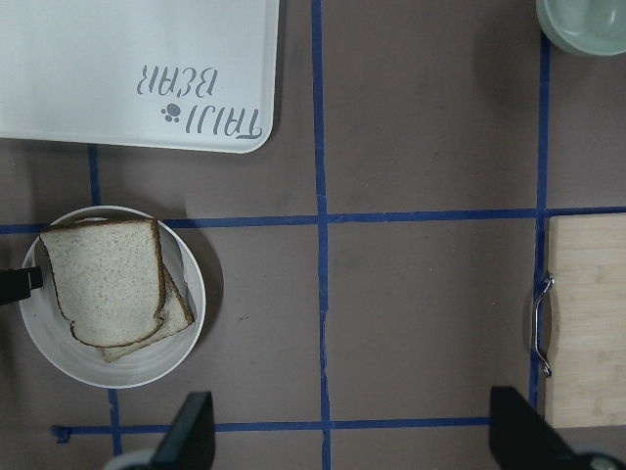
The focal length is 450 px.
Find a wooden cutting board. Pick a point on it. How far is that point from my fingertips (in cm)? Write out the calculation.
Where the fingertips would meet: at (348, 399), depth ≈ 16.0 cm
Wooden cutting board: at (585, 387), depth ≈ 50.0 cm
Forward = object depth - fingertip depth = 50.0 - 16.0 = 34.0 cm
Right of the fingertips ≈ 28.6 cm
Down from the fingertips ≈ 11.0 cm
Total distance = √(forward² + right² + down²) = √(34.0² + 28.6² + 11.0²) = 45.8 cm
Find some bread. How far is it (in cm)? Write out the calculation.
Position in the image: (105, 261)
Edges: (97, 220), (113, 346)
Size in pixels = √((113 - 97)² + (346 - 220)²) = 127 px
Actual size ≈ 13.6 cm
Depth = focal length · actual size / size in pixels = 450 · 13.6 / 127 = 48.2 cm
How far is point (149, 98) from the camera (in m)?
0.478
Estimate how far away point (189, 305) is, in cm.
50.5
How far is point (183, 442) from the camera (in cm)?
11.5
